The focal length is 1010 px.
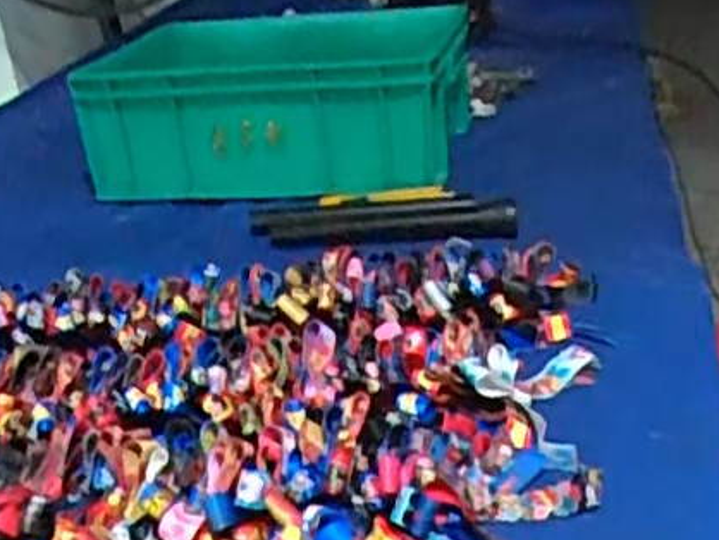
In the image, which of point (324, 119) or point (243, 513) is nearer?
point (243, 513)

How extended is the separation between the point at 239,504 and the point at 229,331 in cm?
22.1

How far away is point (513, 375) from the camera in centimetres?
69.2

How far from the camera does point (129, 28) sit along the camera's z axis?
1987mm

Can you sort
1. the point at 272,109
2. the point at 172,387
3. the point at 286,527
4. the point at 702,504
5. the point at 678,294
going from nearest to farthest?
the point at 286,527
the point at 702,504
the point at 172,387
the point at 678,294
the point at 272,109

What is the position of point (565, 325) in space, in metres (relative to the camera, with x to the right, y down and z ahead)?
(0.154, 0.042, 0.757)

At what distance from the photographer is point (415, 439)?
24.51 inches

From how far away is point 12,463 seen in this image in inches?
25.15

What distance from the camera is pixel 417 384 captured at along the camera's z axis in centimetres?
65.5

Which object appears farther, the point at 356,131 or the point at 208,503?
the point at 356,131

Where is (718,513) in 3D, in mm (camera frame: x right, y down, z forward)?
(210, 142, 586)

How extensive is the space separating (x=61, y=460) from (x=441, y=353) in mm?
267

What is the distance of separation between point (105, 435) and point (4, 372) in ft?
0.562

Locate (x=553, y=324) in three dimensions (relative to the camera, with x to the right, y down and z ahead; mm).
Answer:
(145, 41, 755)

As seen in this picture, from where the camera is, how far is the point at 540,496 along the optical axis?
0.586 meters

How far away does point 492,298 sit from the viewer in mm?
755

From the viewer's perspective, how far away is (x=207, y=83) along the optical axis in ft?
3.309

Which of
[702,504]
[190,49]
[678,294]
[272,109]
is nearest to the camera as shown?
[702,504]

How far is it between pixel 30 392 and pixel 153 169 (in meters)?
0.395

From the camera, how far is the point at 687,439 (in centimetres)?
64.1

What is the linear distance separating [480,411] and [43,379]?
1.049ft

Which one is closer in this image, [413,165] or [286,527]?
[286,527]

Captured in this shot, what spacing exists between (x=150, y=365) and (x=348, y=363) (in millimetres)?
155
